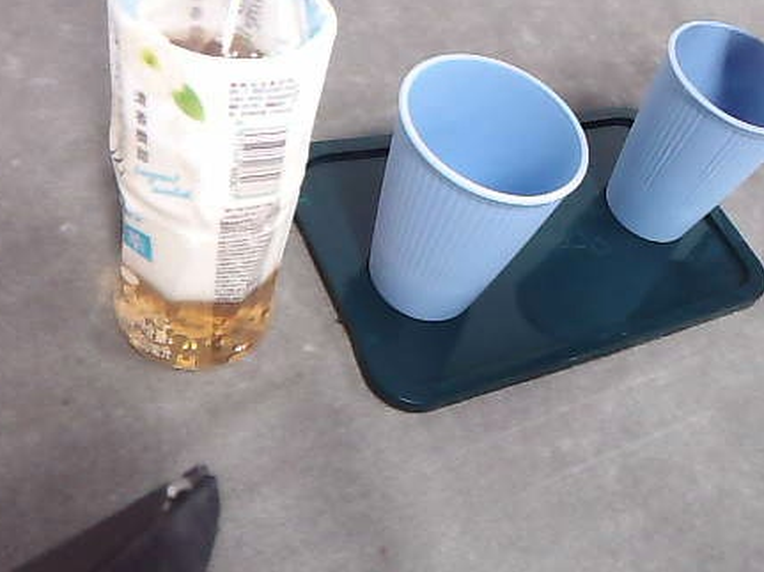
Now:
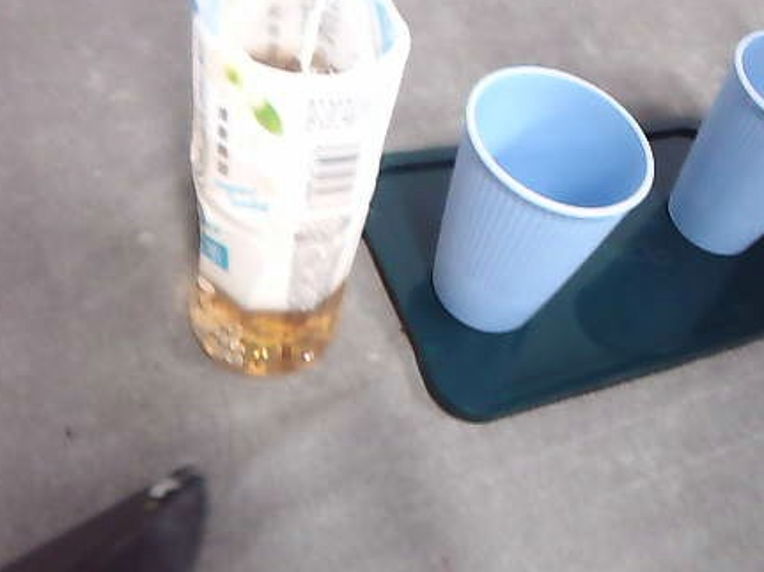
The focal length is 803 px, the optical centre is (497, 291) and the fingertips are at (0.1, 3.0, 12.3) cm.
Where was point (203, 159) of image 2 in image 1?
[122, 146]
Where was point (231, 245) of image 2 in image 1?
[154, 234]
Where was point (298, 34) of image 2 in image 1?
[221, 17]
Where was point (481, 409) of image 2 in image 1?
[419, 399]
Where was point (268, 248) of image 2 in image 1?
[193, 237]
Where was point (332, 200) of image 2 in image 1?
[259, 188]
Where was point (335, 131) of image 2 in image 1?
[261, 117]
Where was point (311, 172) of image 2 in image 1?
[236, 159]
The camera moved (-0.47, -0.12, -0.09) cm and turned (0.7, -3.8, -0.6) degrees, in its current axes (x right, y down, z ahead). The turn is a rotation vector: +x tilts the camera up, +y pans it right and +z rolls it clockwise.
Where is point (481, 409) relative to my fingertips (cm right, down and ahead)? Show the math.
Same point in image 1: (419, 399)
Lens distortion: small
With the camera's turn undone = (419, 399) rotated by (-0.7, 3.8, 0.6) degrees = (471, 408)
Parallax in x = 471 − 481 = -10 px
Pixels from centre = 471 − 497 = -26 px
Depth = (focal length × move right − pixels from centre × move ahead) / parallax = (803 × (-0.47) − (-26) × (-0.09)) / (-10) = (-377.41 − 2.34) / (-10) = -379.75 / (-10) = 38.0 cm
Right of the camera = (x − centre x) × depth / focal length = (481 − 497) × 38.0 / 803 = -0.8 cm
Down from the camera = (y − centre y) × depth / focal length = (409 − 291) × 38.0 / 803 = 5.6 cm
Offset = (right, down, depth) − fingertips = (-0.8, 5.6, 38.0) − (0.1, 3.0, 12.3) = (-0.9, 2.6, 25.7) cm
Between the fingers? no
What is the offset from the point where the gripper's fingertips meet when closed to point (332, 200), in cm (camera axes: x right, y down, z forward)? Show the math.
Same point in image 1: (259, 188)
Lens distortion: small
With the camera's turn undone = (259, 188) rotated by (-0.7, 3.8, 0.6) degrees = (317, 197)
Parallax in x = 317 − 332 = -15 px
Pixels from centre = 317 − 497 = -180 px
Depth = (focal length × move right − pixels from centre × move ahead) / parallax = (803 × (-0.47) − (-180) × (-0.09)) / (-15) = (-377.41 − 16.2) / (-15) = -393.61 / (-15) = 26.2 cm
Right of the camera = (x − centre x) × depth / focal length = (332 − 497) × 26.2 / 803 = -5.4 cm
Down from the camera = (y − centre y) × depth / focal length = (200 − 291) × 26.2 / 803 = -3.0 cm
Offset = (right, down, depth) − fingertips = (-5.4, -3.0, 26.2) − (0.1, 3.0, 12.3) = (-5.5, -6.0, 13.9) cm
Between the fingers? no
